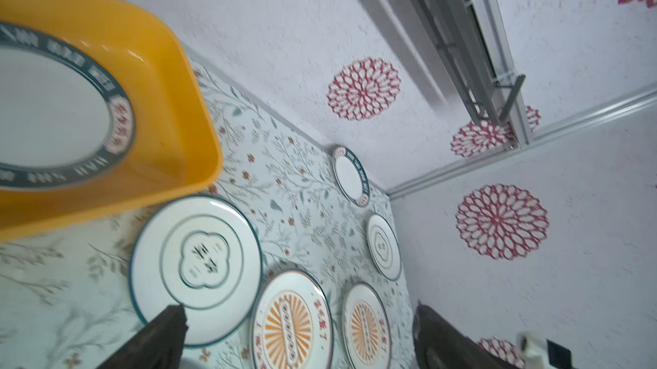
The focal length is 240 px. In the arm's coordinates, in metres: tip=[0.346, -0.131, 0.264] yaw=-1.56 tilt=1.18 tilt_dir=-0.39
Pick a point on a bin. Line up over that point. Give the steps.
Bin: at (164, 136)
Where the gripper would land: (121, 333)
Gap right in the image ≈ -0.024 m (as if seen from straight overhead; perspective puts the point's pixel right of the landing spot)
Gap up in the image ≈ 0.234 m
Image right, in the arm's axes = (cos(yaw), sin(yaw)) = (cos(-1.56), sin(-1.56)) = (0.011, -1.000)
Image up, in the arm's axes = (-sin(yaw), cos(yaw)) = (1.000, 0.011)
Move = gap right × image right + gap up × image up = -0.024 × (0.011, -1.000) + 0.234 × (1.000, 0.011) = (0.234, 0.027) m
Goal = tip + move = (0.346, -0.131) + (0.234, 0.027) = (0.580, -0.104) m
Distance to move = √(0.234² + 0.027²) = 0.236 m
Lined up to begin with (within 0.02 m)? 0.236 ≥ 0.02, so no
